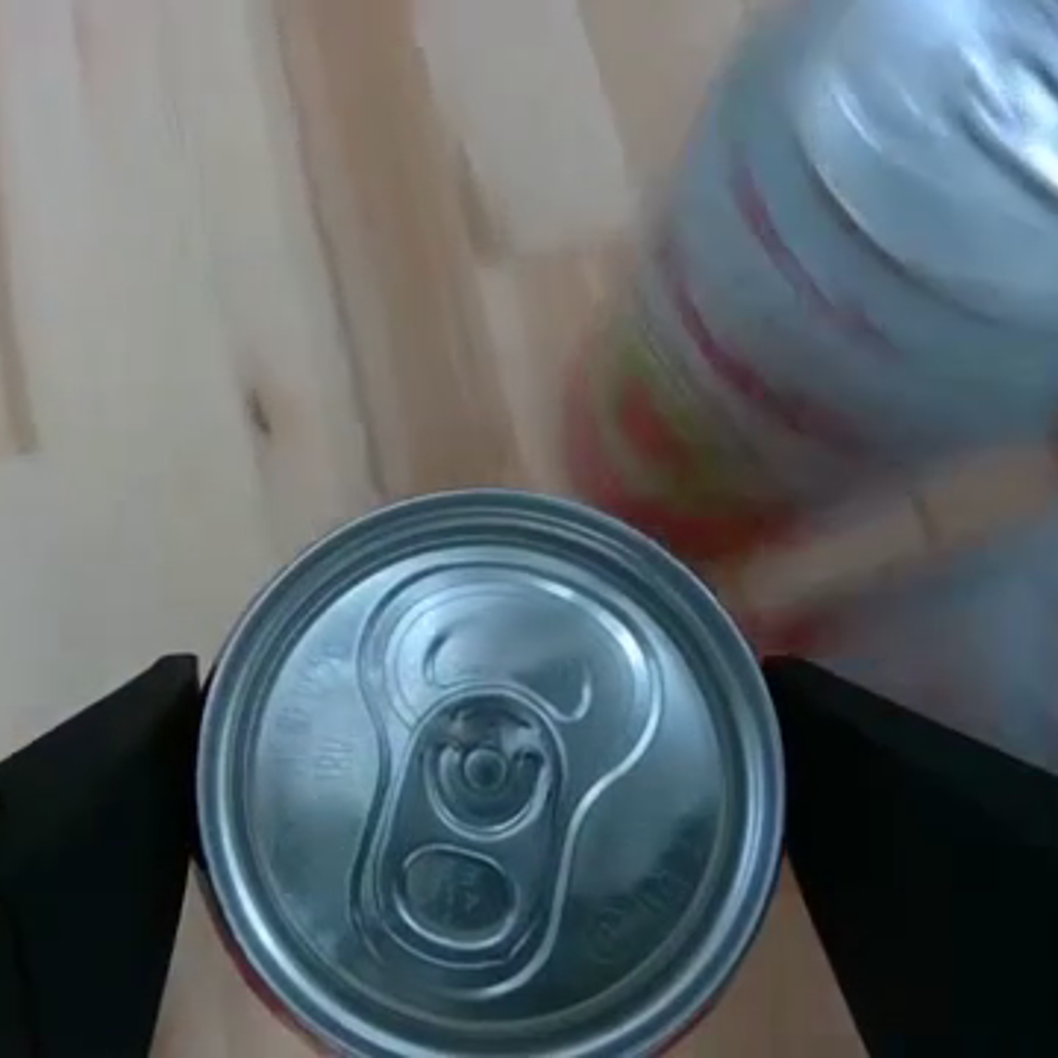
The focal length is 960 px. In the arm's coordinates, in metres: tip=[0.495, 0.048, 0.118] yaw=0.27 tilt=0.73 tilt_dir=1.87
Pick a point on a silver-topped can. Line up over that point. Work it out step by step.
Silver-topped can: at (489, 745)
Spot straight below the gripper: (484, 709)
Offset right in the image ≈ 0.000 m
Offset up in the image ≈ -0.008 m
Image right, in the arm's axes = (cos(yaw), sin(yaw)) = (cos(0.27), sin(0.27)) = (0.964, 0.267)
Image up, in the arm's axes = (-sin(yaw), cos(yaw)) = (-0.267, 0.964)
Move = offset right · image right + offset up · image up = 0.000 · (0.964, 0.267) + (-0.008) · (-0.267, 0.964) = (0.002, -0.008) m
New position = tip + move = (0.495, 0.048) + (0.002, -0.008) = (0.497, 0.040) m
Length of the move = √(0.002² + (-0.008)²) = 0.008 m
Already lined up (within 0.02 m)? 0.008 < 0.02, so yes
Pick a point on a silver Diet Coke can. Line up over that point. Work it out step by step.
Silver Diet Coke can: at (980, 166)
Spot straight below the gripper: (484, 709)
Offset right in the image ≈ 0.057 m
Offset up in the image ≈ 0.055 m
Image right, in the arm's axes = (cos(yaw), sin(yaw)) = (cos(0.27), sin(0.27)) = (0.964, 0.267)
Image up, in the arm's axes = (-sin(yaw), cos(yaw)) = (-0.267, 0.964)
Move = offset right · image right + offset up · image up = 0.057 · (0.964, 0.267) + 0.055 · (-0.267, 0.964) = (0.040, 0.068) m
New position = tip + move = (0.495, 0.048) + (0.040, 0.068) = (0.535, 0.116) m
Length of the move = √(0.040² + 0.068²) = 0.079 m
Already lined up (within 0.02 m)? 0.079 ≥ 0.02, so no
